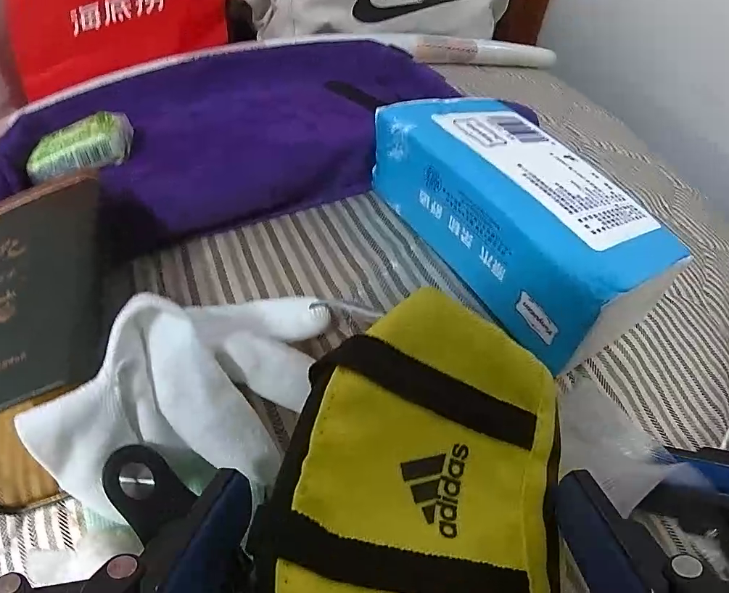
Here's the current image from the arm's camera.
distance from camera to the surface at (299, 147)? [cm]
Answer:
around 22.9 centimetres
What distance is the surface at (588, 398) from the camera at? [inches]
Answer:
around 7.0 inches
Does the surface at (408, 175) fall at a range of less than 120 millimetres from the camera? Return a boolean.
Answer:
false
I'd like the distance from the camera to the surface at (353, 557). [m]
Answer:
around 0.084 metres
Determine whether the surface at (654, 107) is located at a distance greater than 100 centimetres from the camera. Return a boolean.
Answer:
false
